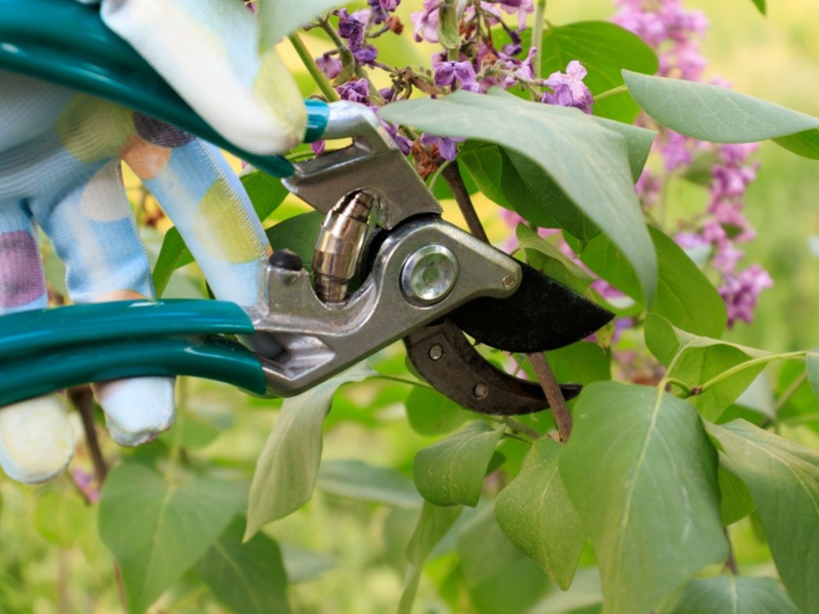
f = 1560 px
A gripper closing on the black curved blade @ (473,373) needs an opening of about 15mm.
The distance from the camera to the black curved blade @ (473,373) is 458mm.
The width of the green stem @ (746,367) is 2mm.
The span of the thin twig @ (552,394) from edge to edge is 5mm.
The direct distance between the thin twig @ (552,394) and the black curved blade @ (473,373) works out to 26mm.
